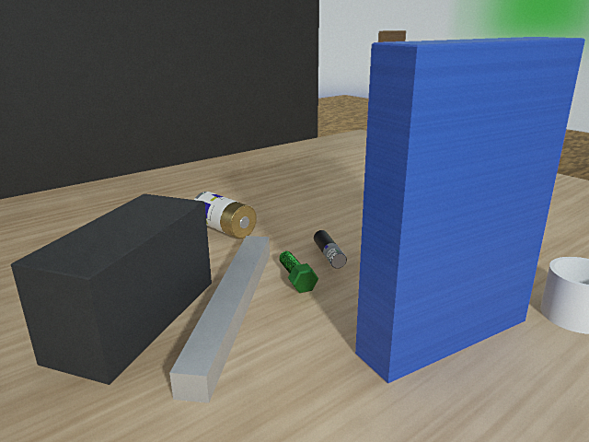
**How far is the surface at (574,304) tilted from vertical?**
0 deg

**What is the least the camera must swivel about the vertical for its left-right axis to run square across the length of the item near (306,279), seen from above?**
22 deg

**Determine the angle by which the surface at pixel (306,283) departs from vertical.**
0 deg

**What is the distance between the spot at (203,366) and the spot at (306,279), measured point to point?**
122mm

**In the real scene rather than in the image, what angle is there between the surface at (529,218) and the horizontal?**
90 deg

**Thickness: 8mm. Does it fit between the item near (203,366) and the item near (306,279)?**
yes

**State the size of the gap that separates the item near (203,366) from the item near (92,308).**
16mm

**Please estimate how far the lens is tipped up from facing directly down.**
67 deg

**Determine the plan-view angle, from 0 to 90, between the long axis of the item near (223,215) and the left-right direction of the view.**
43 deg

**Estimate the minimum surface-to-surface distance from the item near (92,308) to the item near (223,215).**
72mm

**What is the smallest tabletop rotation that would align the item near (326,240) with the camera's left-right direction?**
75 deg

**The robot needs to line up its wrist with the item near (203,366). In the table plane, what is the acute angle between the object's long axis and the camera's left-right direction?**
82 deg

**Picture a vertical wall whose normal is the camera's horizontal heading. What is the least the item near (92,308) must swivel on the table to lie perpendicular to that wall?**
20 deg

